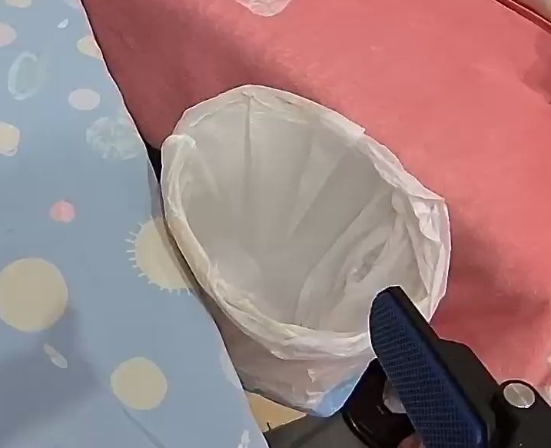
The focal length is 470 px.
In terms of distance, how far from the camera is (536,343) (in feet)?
1.381

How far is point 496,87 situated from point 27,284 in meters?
0.606

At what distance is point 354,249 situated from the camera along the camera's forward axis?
0.500 metres

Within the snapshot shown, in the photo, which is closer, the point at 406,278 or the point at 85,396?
the point at 85,396

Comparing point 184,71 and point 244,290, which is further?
point 184,71

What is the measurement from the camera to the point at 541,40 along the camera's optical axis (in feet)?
2.606

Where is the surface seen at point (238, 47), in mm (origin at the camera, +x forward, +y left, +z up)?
(492, 36, 191)

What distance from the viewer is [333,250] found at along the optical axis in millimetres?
527

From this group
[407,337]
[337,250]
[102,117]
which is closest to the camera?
[407,337]

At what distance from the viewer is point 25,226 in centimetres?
30.8

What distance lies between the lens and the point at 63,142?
36.3cm

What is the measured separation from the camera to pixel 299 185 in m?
0.520

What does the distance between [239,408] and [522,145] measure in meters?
0.455

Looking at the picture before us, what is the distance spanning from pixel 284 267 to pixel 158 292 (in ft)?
0.734

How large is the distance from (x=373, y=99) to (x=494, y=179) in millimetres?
157

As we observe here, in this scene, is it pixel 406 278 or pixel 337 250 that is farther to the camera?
pixel 337 250

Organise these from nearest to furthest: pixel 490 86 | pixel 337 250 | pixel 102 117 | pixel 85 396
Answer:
pixel 85 396, pixel 102 117, pixel 337 250, pixel 490 86

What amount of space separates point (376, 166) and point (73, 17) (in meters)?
0.369

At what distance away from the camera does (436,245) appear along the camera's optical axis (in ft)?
1.311

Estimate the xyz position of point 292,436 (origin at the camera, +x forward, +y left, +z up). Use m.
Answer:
(1.036, -0.057, -0.495)

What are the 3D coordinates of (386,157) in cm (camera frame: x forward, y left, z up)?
(45.4, -10.9, 6.2)

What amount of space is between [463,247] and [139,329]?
1.031ft

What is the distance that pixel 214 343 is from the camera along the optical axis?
0.316 metres
